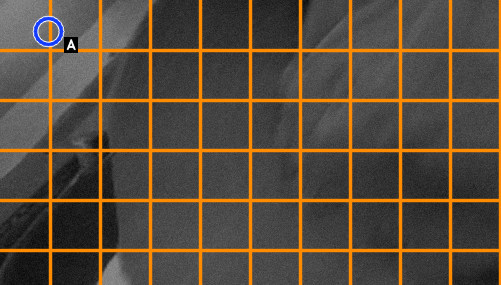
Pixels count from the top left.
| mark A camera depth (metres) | 1.8 |
